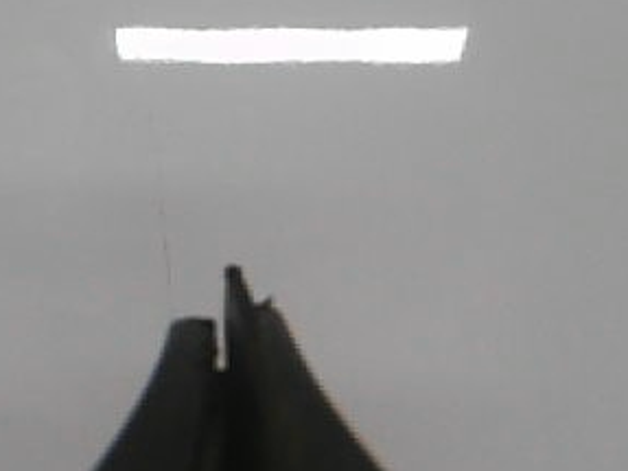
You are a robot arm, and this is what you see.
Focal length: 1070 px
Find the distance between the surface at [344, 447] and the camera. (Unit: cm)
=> 8.9 centimetres.
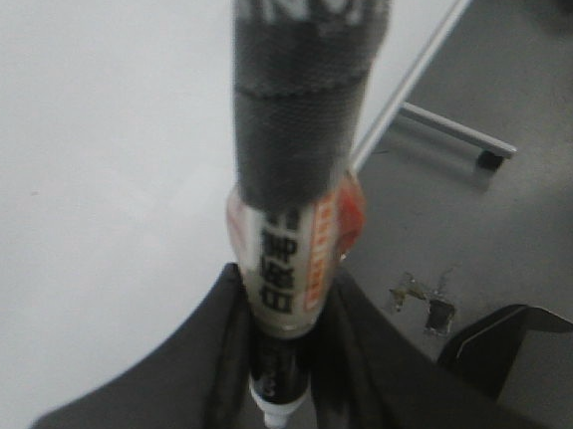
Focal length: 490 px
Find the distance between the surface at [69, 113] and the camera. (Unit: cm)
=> 27.6 centimetres.
